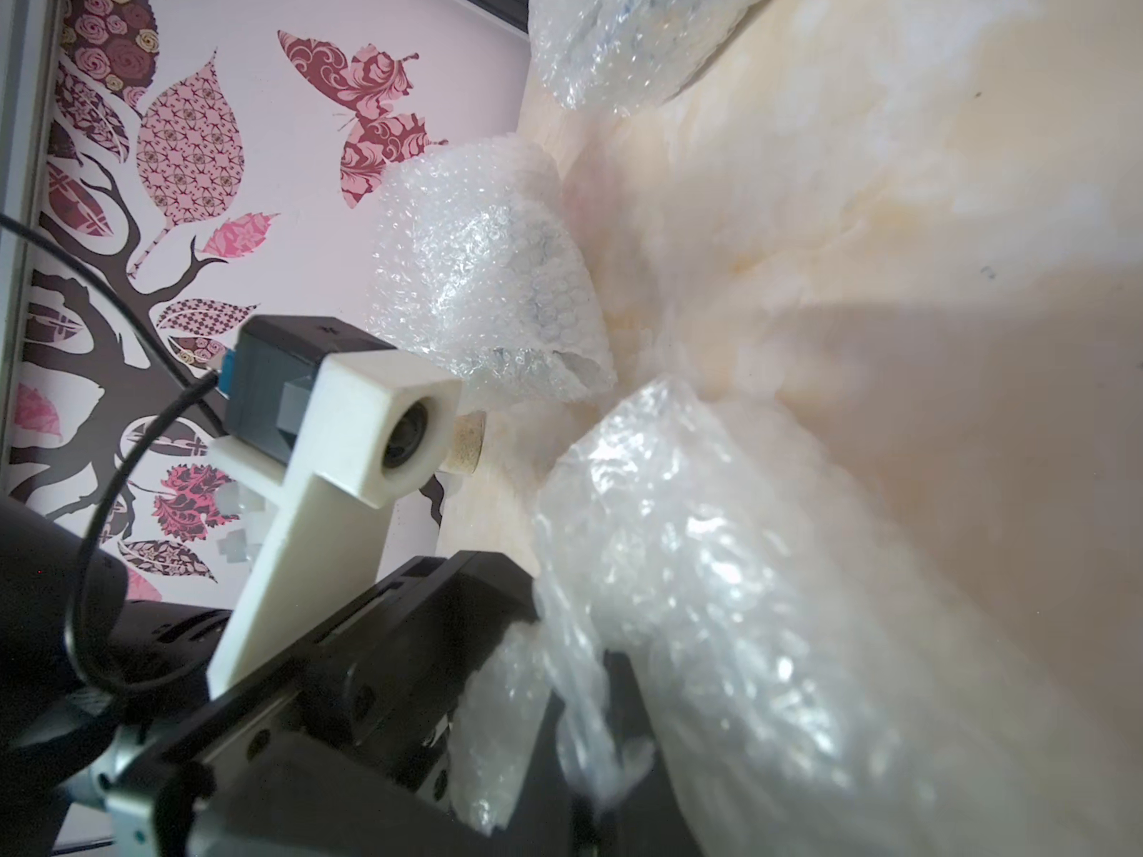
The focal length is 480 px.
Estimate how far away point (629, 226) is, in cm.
28.2
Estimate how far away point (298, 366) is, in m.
0.110
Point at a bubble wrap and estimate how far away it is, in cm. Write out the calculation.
Pixel: (482, 298)
Endpoints: (448, 147), (503, 406)
Size in pixels = √((503 − 448)² + (406 − 147)²) = 265 px
Actual size ≈ 15.6 cm
Depth = focal length × actual size ÷ size in pixels = 480 × 15.6 ÷ 265 = 28.3 cm
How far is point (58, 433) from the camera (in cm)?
49.6
